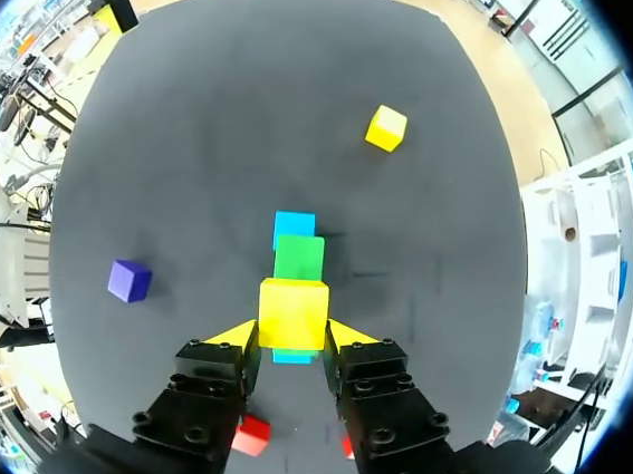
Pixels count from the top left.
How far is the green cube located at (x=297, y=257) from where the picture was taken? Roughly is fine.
14 centimetres

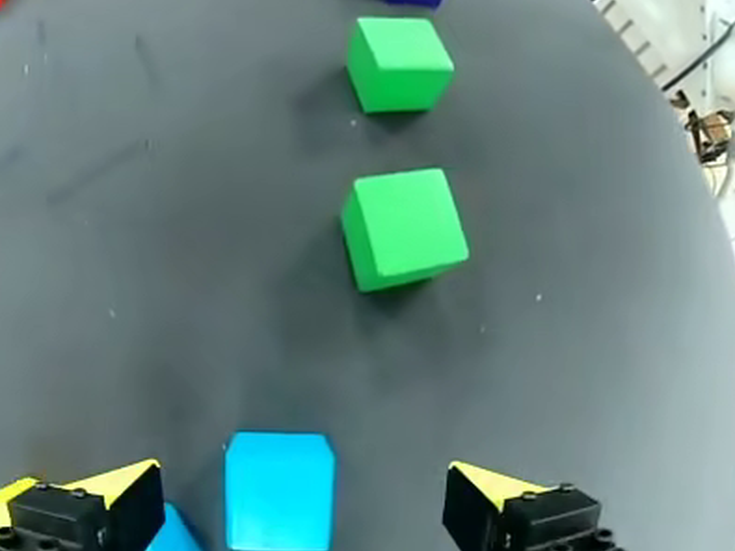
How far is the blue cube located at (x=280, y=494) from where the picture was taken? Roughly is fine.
9 centimetres

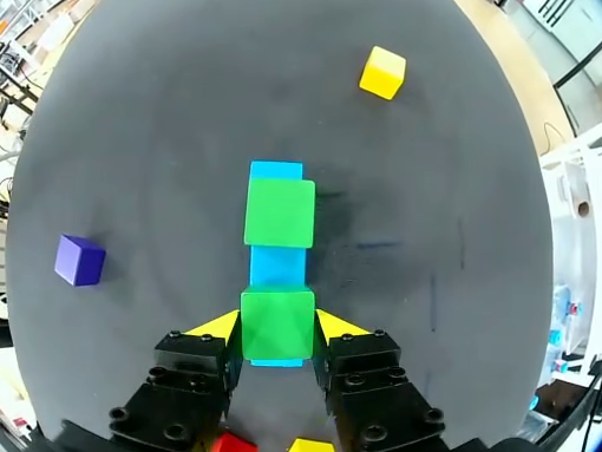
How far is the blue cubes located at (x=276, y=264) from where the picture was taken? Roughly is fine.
13 centimetres

